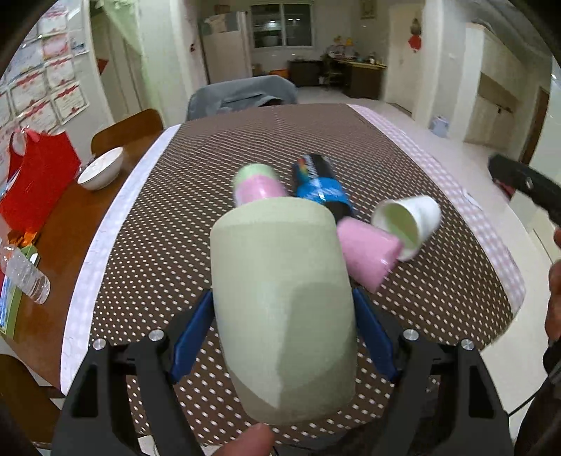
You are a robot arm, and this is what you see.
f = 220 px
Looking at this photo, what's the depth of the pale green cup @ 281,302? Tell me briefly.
Maybe 3.4 inches.
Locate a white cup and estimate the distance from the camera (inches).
410,219, 8.0 inches
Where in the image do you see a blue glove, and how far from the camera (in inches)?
I can't answer that: there isn't a blue glove in the photo.
